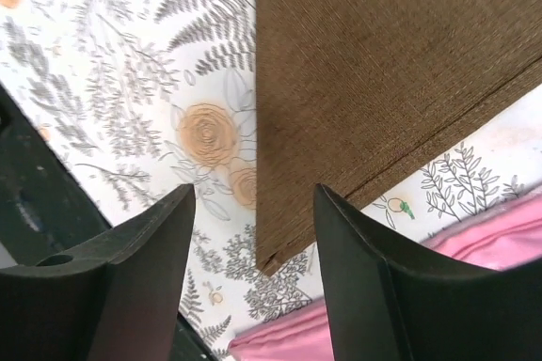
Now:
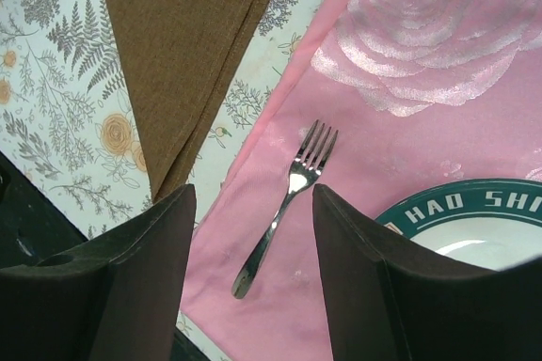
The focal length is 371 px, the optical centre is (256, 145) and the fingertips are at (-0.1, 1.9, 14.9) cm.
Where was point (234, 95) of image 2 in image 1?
[448, 165]
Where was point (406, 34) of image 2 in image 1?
out of view
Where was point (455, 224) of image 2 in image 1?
out of view
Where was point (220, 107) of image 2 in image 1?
[414, 173]
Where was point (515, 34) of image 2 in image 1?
out of view
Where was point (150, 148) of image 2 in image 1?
[274, 193]
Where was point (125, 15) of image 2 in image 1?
out of view
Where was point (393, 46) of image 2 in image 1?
out of view
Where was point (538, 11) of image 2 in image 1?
out of view
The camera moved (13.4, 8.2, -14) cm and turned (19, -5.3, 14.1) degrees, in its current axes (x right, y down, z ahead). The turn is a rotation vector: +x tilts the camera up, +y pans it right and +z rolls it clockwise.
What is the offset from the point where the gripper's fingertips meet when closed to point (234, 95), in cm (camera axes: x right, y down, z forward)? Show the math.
Same point in image 1: (448, 165)
Lens distortion: small
Corrected for the turn = (448, 165) rotated by (-19, 5.3, -14.1) degrees = (521, 239)
Shift in x = 521 - 234 = 287 px
Pixels from centre = 521 - 256 = 265 px
Depth = (focal length * move right - pixels from centre * move ahead) / shift = (371 * 13.4 - 265 * (-14)) / 287 = (4971.4 - (-3710)) / 287 = 8681.4 / 287 = 30.2 cm
Right of the camera = (x - centre x) * depth / focal length = (234 - 256) * 30.2 / 371 = -1.8 cm
Down from the camera = (y - centre y) * depth / focal length = (95 - 145) * 30.2 / 371 = -4.1 cm
From the fingertips = (right, down, depth) - fingertips = (-1.8, -4.1, 30.2) - (-0.1, 1.9, 14.9) = (-1.7, -6.0, 15.3) cm
Is that point where the fingertips would close? no
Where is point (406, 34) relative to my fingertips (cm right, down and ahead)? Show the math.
Same point in image 1: out of view, so can't triangulate
Depth by eye ~ 23.7 cm
Right of the camera ~ 9.7 cm
Down from the camera ~ -7.2 cm
From the fingertips = (right, down, depth) - fingertips = (9.7, -7.2, 23.7) - (-0.1, 1.9, 14.9) = (9.8, -9.1, 8.8) cm
Is that point where the fingertips would close? no
